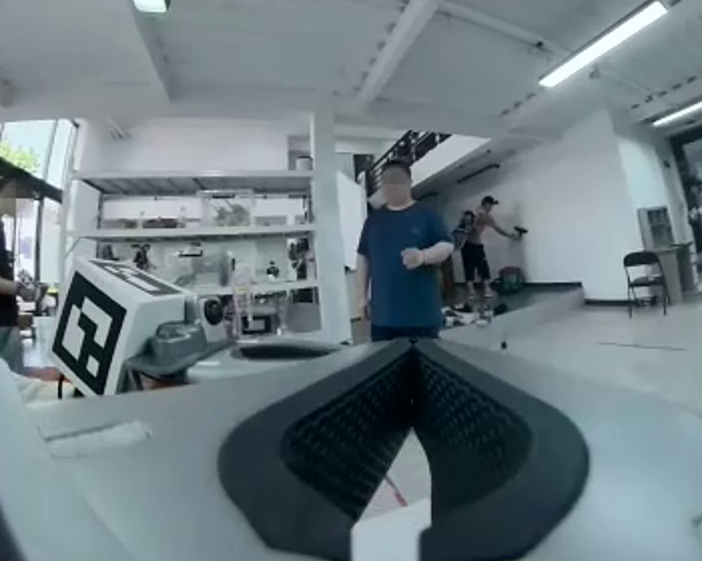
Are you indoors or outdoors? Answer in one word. Indoors
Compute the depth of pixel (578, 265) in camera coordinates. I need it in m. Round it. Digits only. 3.9
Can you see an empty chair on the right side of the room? Yes, a black one.
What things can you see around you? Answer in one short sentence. I can see people, metal shelves, a black chair, a staircase, ceiling lights and a white box with a black square marker on it.
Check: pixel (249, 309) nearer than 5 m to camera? yep
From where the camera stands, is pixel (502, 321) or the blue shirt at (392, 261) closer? blue shirt at (392, 261)
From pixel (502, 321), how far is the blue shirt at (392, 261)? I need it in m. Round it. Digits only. 2.2
